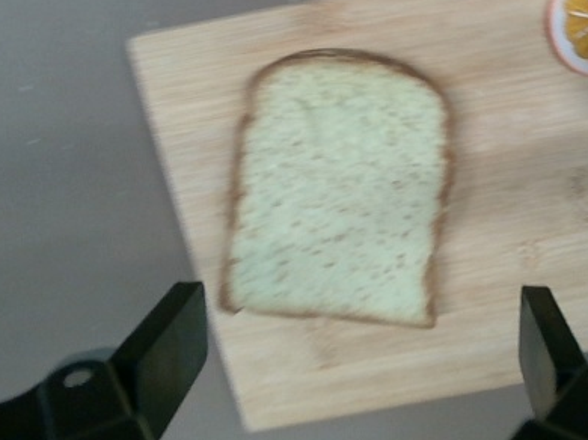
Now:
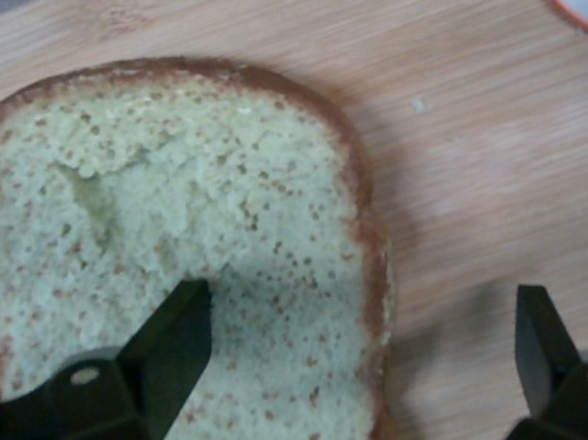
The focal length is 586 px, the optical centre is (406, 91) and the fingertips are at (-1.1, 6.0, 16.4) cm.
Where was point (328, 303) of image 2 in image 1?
[422, 187]
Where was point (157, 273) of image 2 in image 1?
[337, 161]
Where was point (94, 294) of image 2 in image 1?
[302, 168]
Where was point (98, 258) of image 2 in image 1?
[308, 150]
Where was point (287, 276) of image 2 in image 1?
[404, 171]
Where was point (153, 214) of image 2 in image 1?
[340, 131]
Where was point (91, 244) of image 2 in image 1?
[306, 142]
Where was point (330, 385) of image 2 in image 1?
[415, 229]
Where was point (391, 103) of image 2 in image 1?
[465, 90]
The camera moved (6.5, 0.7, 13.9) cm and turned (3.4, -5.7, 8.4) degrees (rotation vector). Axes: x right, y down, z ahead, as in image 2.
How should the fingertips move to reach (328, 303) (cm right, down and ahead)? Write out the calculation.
Same point in image 1: (422, 187)
Lens distortion: small
With the camera's turn undone = (422, 187) rotated by (-3.4, 5.7, -8.4) degrees = (498, 216)
Disparity in x = 498 - 328 = 170 px
Pixels from centre = 498 - 406 = 92 px
Depth = (focal length * move right - pixels from centre * move ahead) / disparity = (586 * 6.5 - 92 * 13.9) / 170 = (3809 - 1278.8) / 170 = 2530.2 / 170 = 14.9 cm
Right of the camera = (x - centre x) * depth / focal length = (328 - 406) * 14.9 / 586 = -2.0 cm
Down from the camera = (y - centre y) * depth / focal length = (303 - 91) * 14.9 / 586 = 5.4 cm
Offset = (right, down, depth) - fingertips = (-2.0, 5.4, 14.9) - (-1.1, 6.0, 16.4) = (-0.9, -0.6, -1.5) cm
Would closing now pinch that exact spot? yes
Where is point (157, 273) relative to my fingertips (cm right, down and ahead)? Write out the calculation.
Same point in image 1: (337, 161)
Lens distortion: small
With the camera's turn undone = (337, 161) rotated by (-3.4, 5.7, -8.4) degrees = (409, 201)
Disparity in x = 409 - 157 = 252 px
Pixels from centre = 409 - 406 = 3 px
Depth = (focal length * move right - pixels from centre * move ahead) / disparity = (586 * 6.5 - 3 * 13.9) / 252 = (3809 - 41.7) / 252 = 3767.3 / 252 = 14.9 cm
Right of the camera = (x - centre x) * depth / focal length = (157 - 406) * 14.9 / 586 = -6.3 cm
Down from the camera = (y - centre y) * depth / focal length = (273 - 91) * 14.9 / 586 = 4.6 cm
Offset = (right, down, depth) - fingertips = (-6.3, 4.6, 14.9) - (-1.1, 6.0, 16.4) = (-5.2, -1.4, -1.5) cm
Would closing now pinch that exact spot? no
